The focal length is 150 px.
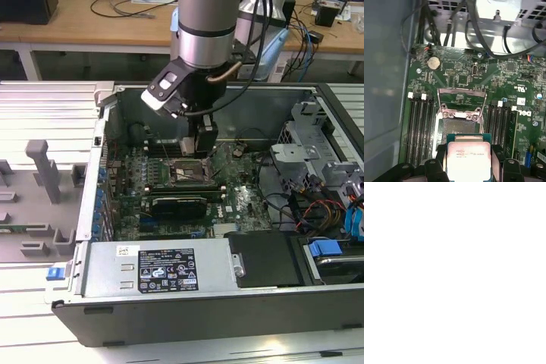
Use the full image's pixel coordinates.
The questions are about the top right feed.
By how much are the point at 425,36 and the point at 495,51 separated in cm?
12.5

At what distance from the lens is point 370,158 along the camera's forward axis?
172 mm

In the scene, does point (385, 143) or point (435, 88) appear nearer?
point (385, 143)

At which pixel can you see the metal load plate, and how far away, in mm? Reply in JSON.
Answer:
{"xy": [462, 99], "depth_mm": 243}

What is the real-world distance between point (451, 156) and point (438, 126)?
10.2 cm

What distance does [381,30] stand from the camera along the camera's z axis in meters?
0.166

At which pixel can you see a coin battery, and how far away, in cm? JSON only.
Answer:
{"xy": [433, 63], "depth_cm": 24.0}

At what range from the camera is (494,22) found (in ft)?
0.549

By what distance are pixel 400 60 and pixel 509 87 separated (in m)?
0.173

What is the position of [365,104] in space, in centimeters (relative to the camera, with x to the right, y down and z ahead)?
(-9.0, 1.3, 15.3)

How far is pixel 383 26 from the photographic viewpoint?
16.9cm

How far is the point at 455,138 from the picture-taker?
0.148m

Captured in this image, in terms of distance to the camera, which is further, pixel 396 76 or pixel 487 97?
pixel 487 97

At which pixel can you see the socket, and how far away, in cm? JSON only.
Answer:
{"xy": [459, 127], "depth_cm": 23.6}

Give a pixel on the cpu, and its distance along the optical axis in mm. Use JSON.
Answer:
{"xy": [469, 157], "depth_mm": 141}

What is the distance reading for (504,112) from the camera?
0.762ft

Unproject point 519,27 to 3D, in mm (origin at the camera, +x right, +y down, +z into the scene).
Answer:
(111, -109, 254)

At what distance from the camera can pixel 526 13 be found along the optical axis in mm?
232

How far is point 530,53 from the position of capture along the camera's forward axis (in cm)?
24.9

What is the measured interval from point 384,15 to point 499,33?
0.177m

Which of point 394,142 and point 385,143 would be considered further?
point 394,142
